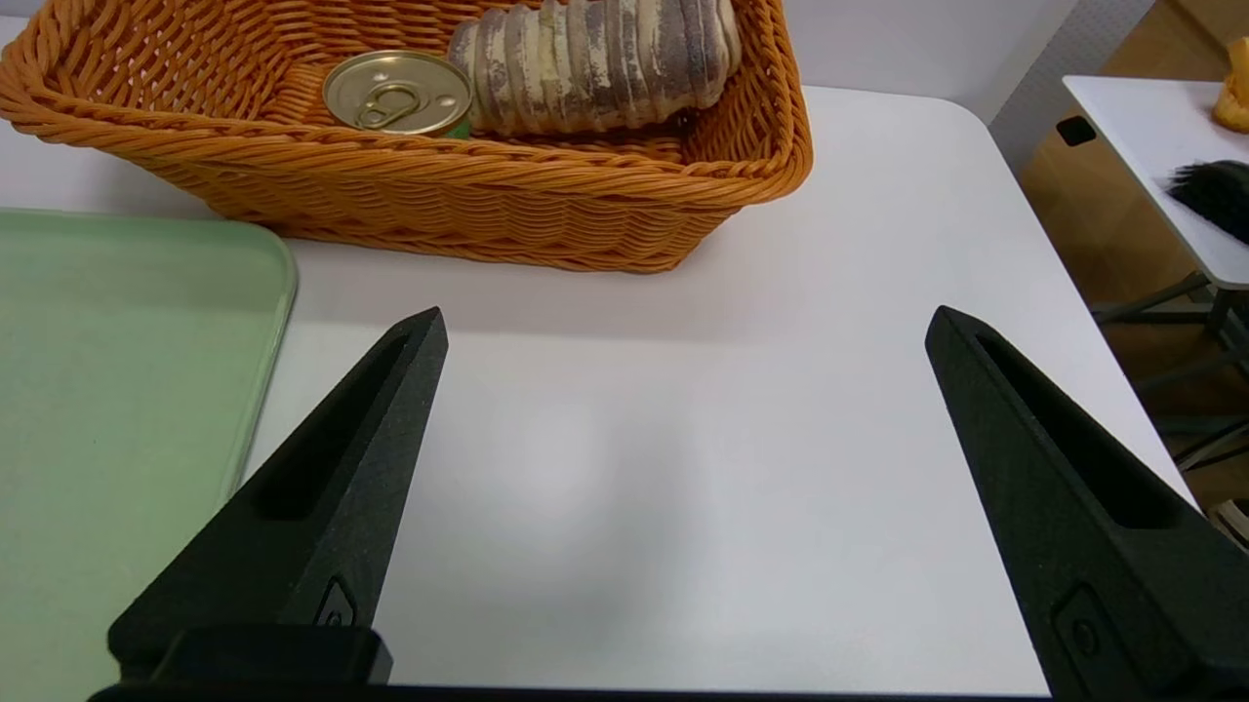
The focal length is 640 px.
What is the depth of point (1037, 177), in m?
1.682
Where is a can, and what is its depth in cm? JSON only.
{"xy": [396, 91], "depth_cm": 30.4}
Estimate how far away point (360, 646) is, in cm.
6.2
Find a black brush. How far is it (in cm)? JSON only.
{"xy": [1207, 183], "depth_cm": 81.5}
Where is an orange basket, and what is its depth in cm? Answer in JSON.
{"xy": [171, 84], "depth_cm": 28.4}
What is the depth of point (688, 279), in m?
0.334
